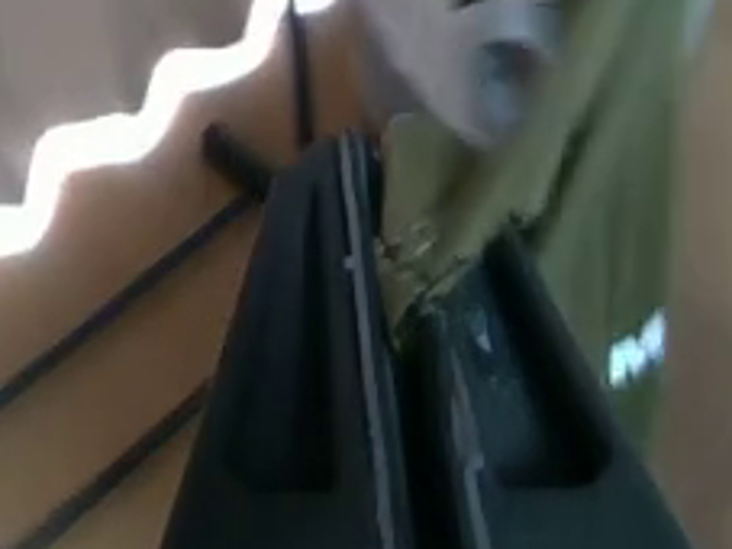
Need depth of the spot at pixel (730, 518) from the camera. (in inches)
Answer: 41.9 inches
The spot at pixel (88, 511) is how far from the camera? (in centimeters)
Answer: 106.6 centimeters
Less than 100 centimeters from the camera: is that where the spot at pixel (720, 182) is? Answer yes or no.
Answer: no
